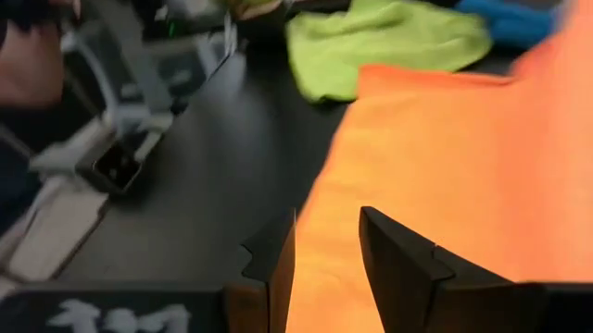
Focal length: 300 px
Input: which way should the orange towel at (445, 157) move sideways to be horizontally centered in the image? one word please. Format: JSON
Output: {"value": "left"}
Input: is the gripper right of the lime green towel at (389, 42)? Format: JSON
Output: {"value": false}
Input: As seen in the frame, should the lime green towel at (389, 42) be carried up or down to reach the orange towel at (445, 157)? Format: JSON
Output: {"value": "down"}
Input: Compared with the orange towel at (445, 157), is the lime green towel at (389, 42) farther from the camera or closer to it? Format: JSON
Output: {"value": "farther"}
